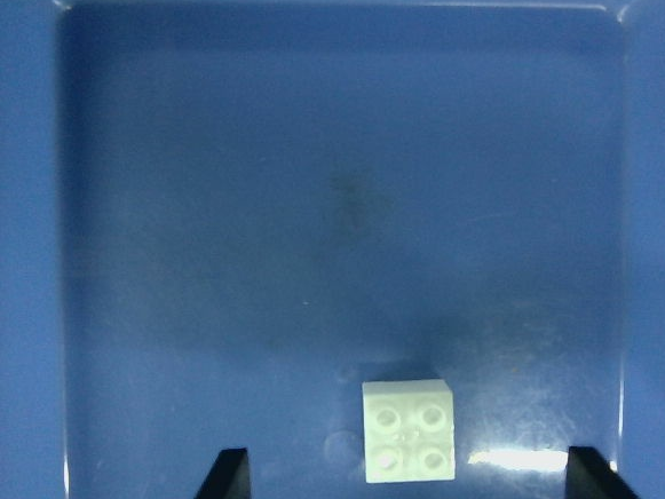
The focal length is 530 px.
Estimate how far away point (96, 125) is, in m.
0.21
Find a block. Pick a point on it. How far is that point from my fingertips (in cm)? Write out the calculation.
Where the fingertips would meet: pixel (410, 454), depth ≈ 16.0 cm
Block: pixel (408, 413), depth ≈ 19.7 cm
Ahead = object depth - fingertip depth = 19.7 - 16.0 = 3.7 cm
Right of the fingertips ≈ 0.2 cm
Down from the fingertips ≈ -0.2 cm
Straight-line distance = √(ahead² + right² + down²) = √(3.7² + 0.2² + (-0.2)²) = 3.7 cm
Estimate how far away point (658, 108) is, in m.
0.20
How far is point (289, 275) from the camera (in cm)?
21.2
